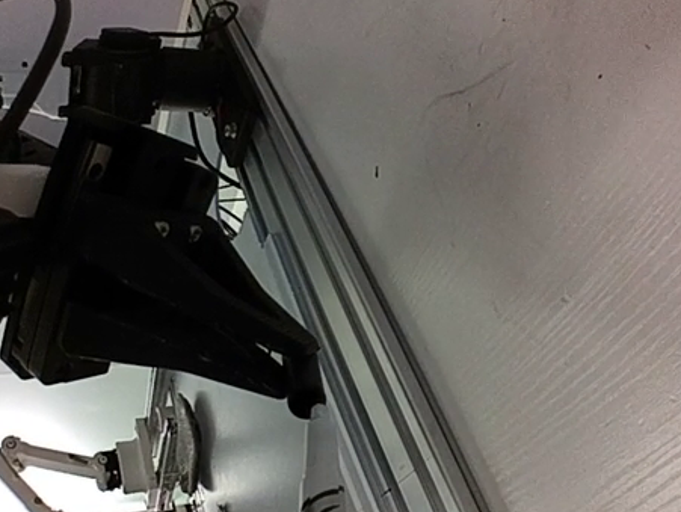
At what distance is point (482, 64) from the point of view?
0.698 ft

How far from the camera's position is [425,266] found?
9.97 inches

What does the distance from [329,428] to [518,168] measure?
0.427 ft

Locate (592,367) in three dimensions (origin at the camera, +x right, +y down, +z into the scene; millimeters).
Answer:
(90, 39, 168)

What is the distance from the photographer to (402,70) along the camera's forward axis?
0.264 meters

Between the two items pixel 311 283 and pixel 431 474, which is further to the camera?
pixel 311 283

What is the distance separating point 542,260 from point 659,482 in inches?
3.65

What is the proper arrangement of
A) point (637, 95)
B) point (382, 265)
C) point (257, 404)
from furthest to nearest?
point (257, 404) > point (382, 265) > point (637, 95)

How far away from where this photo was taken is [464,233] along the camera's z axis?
228mm

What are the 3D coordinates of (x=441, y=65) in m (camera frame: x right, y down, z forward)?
(0.049, -0.092, 0.237)

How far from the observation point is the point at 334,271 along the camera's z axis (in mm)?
314

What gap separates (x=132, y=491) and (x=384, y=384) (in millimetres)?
817

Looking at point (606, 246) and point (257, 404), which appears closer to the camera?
point (606, 246)

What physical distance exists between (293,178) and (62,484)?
3.657ft

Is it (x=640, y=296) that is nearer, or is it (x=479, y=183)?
(x=640, y=296)

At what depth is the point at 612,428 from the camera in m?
0.159

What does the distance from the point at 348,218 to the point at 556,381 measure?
0.170 m

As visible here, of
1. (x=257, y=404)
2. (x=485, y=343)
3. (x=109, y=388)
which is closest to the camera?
(x=485, y=343)

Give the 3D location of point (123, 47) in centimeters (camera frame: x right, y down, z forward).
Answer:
(-18.4, -18.1, 39.6)

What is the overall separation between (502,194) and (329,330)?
15.2cm

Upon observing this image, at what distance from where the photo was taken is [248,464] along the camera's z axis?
1.538 feet

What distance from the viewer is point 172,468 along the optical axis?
77.9 cm

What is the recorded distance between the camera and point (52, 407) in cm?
173.5
